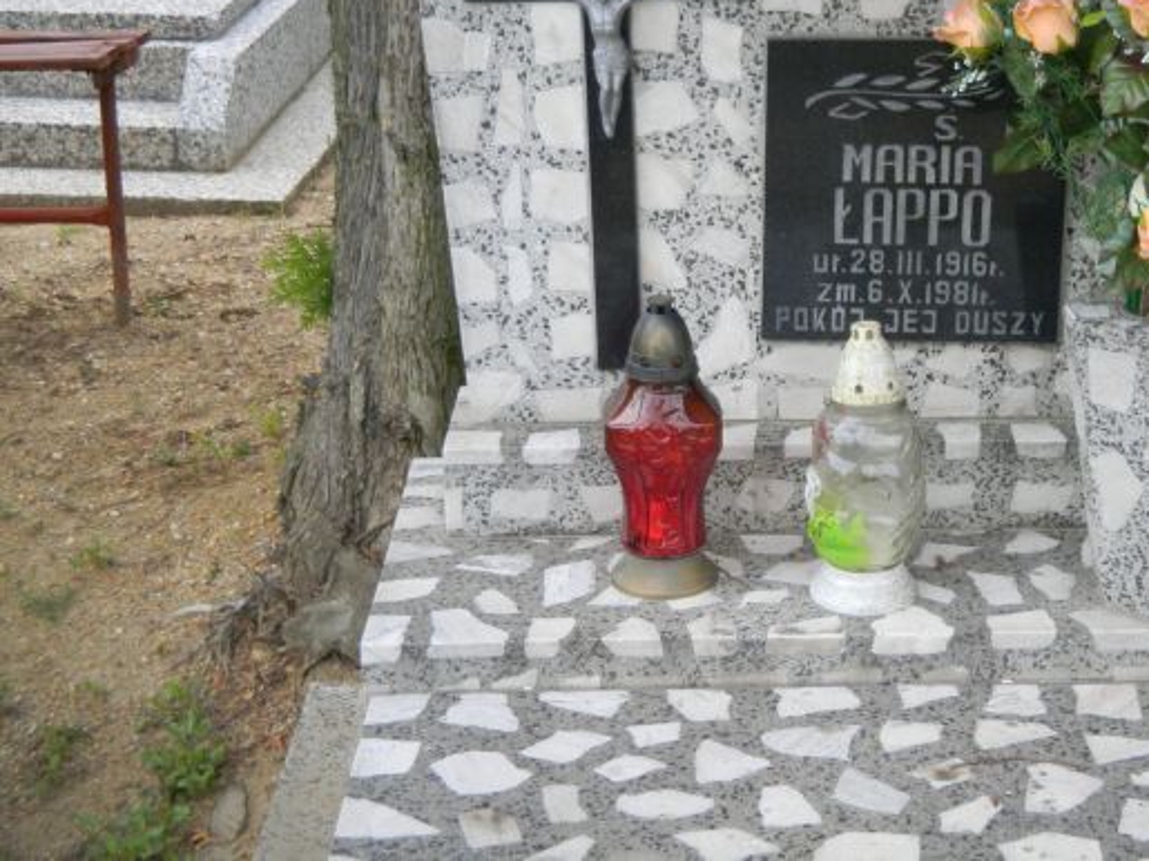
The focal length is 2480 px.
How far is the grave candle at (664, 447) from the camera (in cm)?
243.0
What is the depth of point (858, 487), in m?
2.338
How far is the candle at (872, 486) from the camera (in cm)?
239.6
